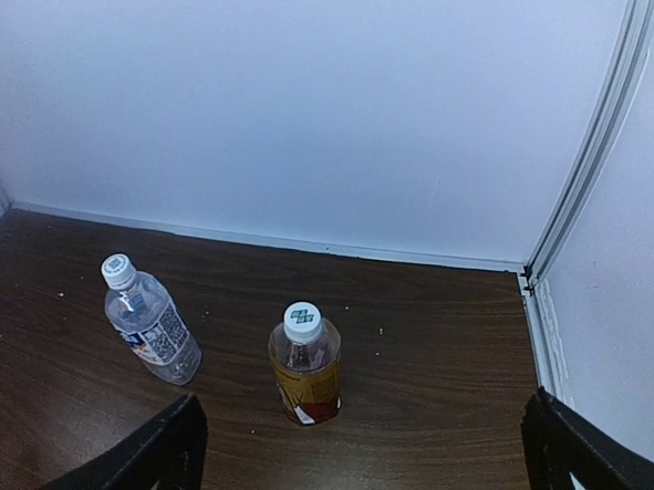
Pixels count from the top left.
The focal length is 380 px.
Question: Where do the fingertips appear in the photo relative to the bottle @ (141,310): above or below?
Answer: Below.

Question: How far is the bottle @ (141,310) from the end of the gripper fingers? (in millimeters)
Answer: 308 millimeters.

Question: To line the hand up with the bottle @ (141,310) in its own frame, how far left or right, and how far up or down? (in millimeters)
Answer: Left 213 millimeters, down 116 millimeters.

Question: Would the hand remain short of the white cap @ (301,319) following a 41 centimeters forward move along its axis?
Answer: No.

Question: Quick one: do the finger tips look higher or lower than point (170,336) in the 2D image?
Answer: Lower.

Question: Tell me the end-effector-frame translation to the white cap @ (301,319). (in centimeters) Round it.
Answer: Left 5 centimeters, down 10 centimeters, forward 17 centimeters.

